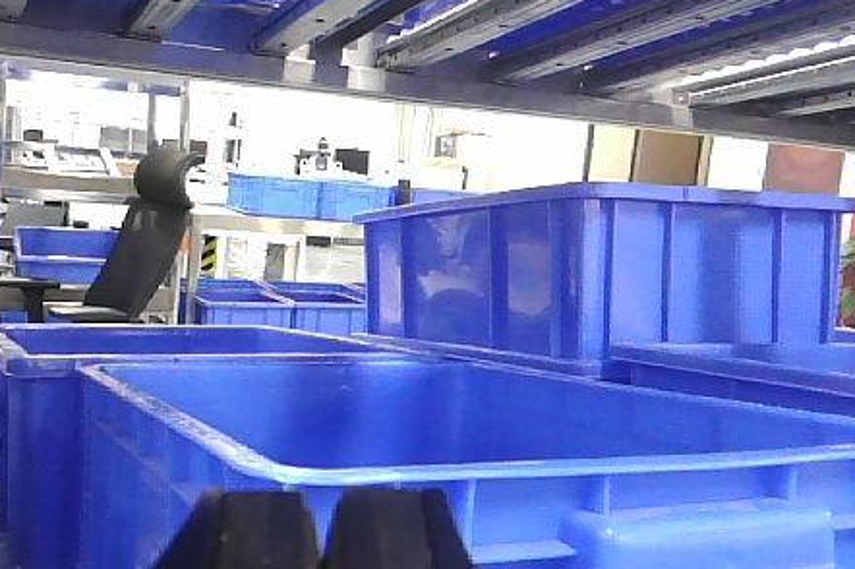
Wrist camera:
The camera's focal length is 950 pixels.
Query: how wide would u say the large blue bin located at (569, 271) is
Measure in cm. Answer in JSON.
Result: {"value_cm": 14.9}
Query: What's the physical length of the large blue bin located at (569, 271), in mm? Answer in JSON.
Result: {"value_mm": 499}
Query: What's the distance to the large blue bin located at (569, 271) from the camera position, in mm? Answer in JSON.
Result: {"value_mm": 846}
